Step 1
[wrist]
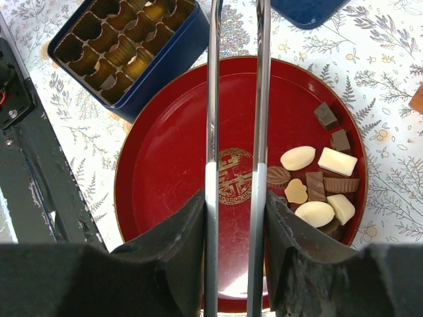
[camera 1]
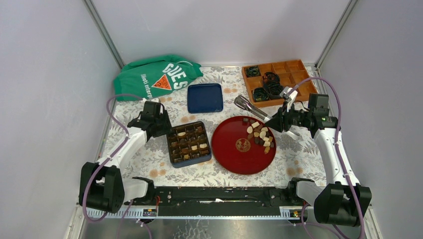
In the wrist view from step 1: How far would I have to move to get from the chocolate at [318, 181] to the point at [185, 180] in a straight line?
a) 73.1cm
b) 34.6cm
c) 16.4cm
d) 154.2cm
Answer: c
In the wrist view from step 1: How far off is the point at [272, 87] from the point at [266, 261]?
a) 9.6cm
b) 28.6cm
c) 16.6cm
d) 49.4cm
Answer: b
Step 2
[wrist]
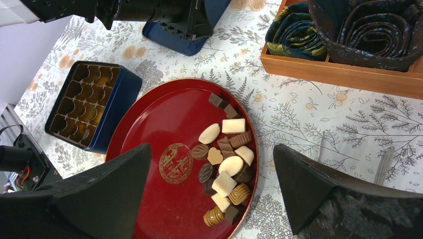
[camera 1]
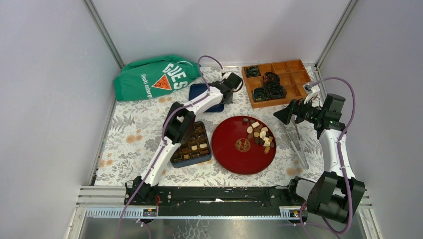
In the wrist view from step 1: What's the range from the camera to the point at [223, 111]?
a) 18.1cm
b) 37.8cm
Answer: b
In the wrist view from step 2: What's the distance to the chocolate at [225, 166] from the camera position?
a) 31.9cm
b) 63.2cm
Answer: a
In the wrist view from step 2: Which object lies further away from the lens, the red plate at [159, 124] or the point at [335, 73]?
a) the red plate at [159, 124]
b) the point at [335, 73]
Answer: a
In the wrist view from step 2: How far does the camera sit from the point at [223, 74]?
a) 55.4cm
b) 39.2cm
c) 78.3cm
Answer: b
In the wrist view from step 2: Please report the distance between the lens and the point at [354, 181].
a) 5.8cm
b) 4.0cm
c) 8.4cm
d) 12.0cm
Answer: c
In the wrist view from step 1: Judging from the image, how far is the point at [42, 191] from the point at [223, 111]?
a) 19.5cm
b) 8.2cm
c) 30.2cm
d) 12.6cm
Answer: c
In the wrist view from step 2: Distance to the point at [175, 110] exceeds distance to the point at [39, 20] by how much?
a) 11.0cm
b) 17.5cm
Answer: b
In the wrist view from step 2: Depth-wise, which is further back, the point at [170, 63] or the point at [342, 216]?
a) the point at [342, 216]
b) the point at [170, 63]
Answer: b
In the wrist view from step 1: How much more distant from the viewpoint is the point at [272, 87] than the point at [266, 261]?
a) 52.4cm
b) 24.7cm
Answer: b
